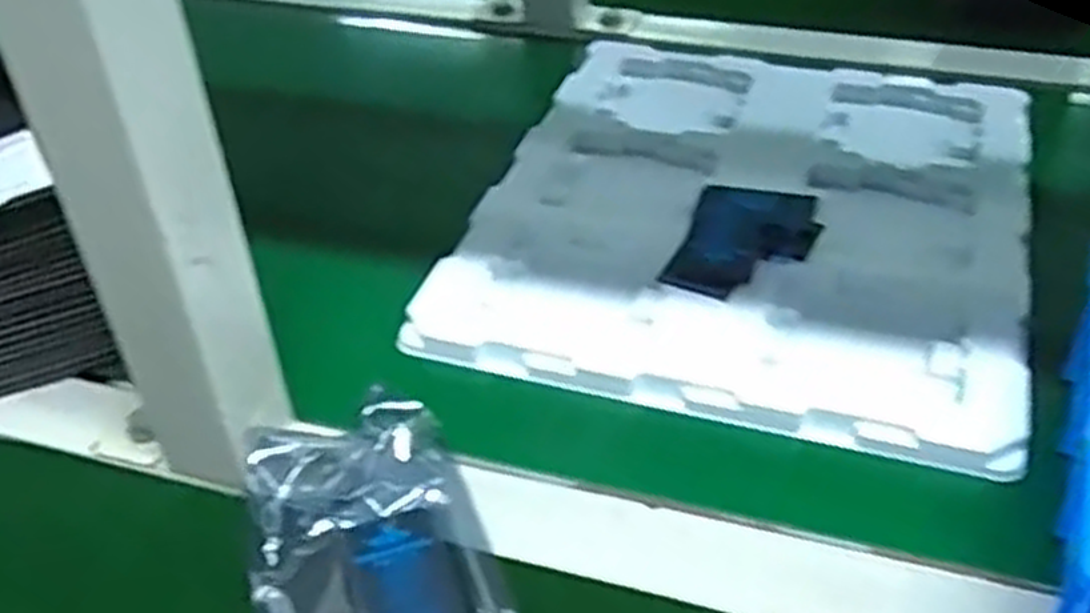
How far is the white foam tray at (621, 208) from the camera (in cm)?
57.0
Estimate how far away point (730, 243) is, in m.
0.525
